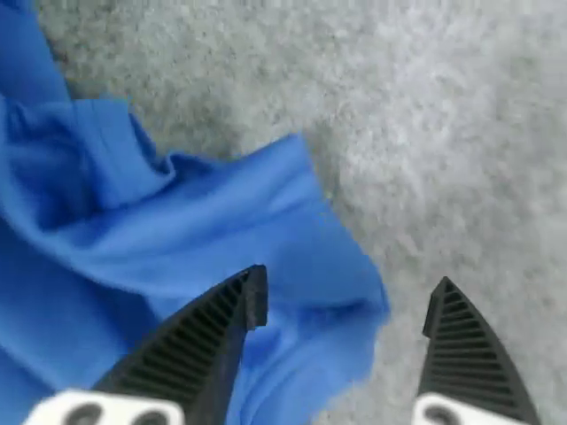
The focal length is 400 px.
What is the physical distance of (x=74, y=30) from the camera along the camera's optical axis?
0.467ft

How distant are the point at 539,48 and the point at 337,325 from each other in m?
0.135

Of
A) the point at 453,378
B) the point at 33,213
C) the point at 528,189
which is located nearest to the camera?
the point at 453,378

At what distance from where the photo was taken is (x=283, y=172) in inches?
5.22

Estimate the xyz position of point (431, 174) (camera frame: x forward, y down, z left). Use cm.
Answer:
(16.5, -1.6, -5.8)

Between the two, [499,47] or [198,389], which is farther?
[499,47]

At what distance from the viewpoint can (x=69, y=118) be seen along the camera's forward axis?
0.111 meters

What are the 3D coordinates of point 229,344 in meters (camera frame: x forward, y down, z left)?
(0.099, 0.033, 0.016)

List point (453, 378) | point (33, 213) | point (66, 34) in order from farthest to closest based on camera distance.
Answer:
point (66, 34)
point (33, 213)
point (453, 378)

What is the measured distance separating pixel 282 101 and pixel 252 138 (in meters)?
0.018

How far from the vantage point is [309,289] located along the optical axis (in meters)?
0.148

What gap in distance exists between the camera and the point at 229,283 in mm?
114

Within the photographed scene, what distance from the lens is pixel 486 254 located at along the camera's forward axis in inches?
6.91

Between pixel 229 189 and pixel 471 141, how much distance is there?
0.102 meters

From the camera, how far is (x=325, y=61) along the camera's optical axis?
151 millimetres

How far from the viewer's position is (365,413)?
0.190 meters

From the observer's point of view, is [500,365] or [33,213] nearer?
[500,365]

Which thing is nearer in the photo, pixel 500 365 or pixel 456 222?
pixel 500 365

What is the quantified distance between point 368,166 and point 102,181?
0.098 m

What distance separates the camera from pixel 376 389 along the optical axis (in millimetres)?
188

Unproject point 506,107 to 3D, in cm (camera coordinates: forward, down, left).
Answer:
(16.1, -4.2, -8.6)

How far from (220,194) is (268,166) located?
1.8 centimetres

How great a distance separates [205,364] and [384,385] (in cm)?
12.5
